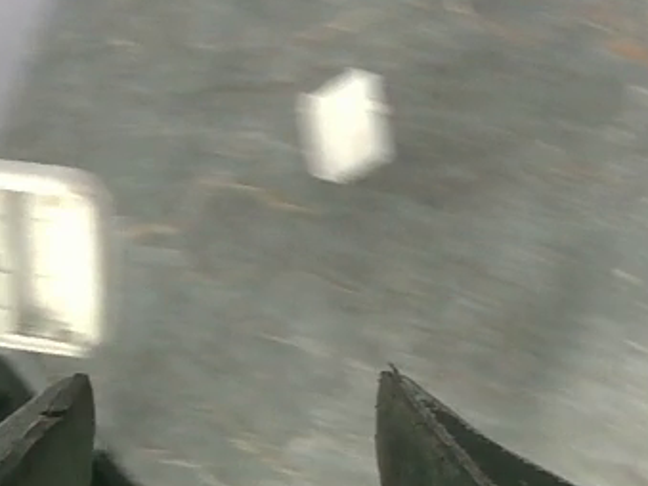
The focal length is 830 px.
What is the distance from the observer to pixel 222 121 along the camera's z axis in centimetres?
47.6

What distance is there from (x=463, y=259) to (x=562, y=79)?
8.1cm

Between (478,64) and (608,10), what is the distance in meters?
0.06

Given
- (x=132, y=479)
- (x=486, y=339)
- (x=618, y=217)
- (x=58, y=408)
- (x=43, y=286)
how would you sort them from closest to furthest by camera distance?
(x=58, y=408) → (x=43, y=286) → (x=618, y=217) → (x=486, y=339) → (x=132, y=479)

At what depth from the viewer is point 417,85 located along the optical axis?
391mm

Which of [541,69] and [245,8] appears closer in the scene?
[541,69]

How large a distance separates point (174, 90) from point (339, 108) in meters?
0.14

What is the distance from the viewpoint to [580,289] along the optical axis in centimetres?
32.0

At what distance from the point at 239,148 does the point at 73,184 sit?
0.25 metres

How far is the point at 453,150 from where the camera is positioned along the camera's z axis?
37.1 cm

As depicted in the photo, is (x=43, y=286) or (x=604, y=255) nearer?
(x=43, y=286)

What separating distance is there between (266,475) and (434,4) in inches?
9.30

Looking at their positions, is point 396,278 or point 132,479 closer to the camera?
point 396,278

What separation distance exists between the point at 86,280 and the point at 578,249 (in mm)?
191

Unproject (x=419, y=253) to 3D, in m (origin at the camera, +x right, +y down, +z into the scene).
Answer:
(0.041, 0.005, 0.369)

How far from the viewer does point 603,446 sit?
301 mm

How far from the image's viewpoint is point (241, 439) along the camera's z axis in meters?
0.41

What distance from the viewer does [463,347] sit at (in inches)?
13.58

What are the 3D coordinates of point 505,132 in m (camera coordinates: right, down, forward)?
(0.074, -0.045, 0.356)

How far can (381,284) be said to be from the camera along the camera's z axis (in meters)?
0.38

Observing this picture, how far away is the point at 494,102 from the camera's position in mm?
363

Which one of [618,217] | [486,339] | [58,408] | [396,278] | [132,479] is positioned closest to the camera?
[58,408]

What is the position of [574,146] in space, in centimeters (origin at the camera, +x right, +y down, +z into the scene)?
(9.6, -3.7, 33.5)
